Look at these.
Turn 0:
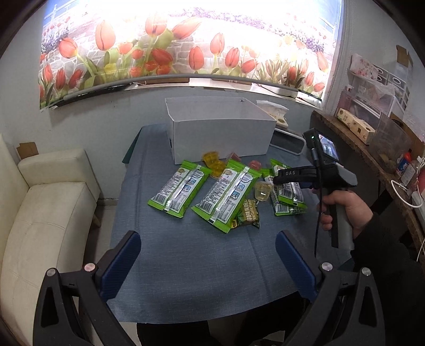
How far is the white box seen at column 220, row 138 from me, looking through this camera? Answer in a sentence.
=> The white box seen at column 220, row 138 appears at a camera distance of 395mm.
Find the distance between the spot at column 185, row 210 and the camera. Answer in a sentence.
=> From where the picture was taken, the spot at column 185, row 210 is about 312mm away.
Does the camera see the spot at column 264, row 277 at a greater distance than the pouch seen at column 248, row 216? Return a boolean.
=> false
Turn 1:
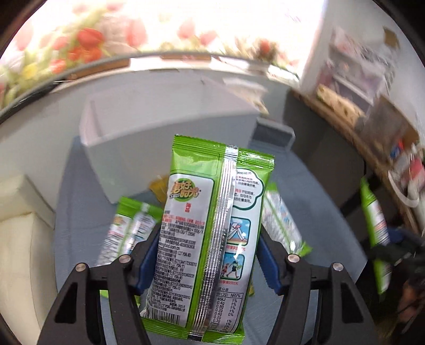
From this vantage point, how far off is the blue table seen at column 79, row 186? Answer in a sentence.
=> Relative to the camera, the blue table seen at column 79, row 186 sits at a depth of 235mm.
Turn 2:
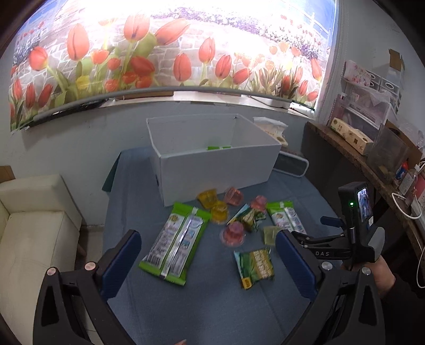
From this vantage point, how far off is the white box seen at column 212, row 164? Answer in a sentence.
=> The white box seen at column 212, row 164 has a depth from the camera of 305mm.
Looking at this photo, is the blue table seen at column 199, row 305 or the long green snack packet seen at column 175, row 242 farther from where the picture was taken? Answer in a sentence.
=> When the blue table seen at column 199, row 305 and the long green snack packet seen at column 175, row 242 are compared by camera distance, the farther is the long green snack packet.
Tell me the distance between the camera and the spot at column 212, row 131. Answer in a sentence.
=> The depth of the spot at column 212, row 131 is 489mm.
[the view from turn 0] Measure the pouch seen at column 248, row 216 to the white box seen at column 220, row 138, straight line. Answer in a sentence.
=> The real-world distance between the pouch seen at column 248, row 216 and the white box seen at column 220, row 138 is approximately 204mm.
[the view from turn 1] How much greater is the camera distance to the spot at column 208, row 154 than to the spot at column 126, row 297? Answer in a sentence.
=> The depth offset of the spot at column 208, row 154 relative to the spot at column 126, row 297 is 65mm.
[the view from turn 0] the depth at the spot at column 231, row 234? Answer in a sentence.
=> Along the camera's viewing axis, the spot at column 231, row 234 is 286mm out.
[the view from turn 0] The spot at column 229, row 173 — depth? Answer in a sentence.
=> The spot at column 229, row 173 is at a depth of 332mm.
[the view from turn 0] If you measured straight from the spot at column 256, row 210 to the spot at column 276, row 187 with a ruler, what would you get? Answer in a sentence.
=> From the spot at column 256, row 210 to the spot at column 276, row 187 it is 88mm.
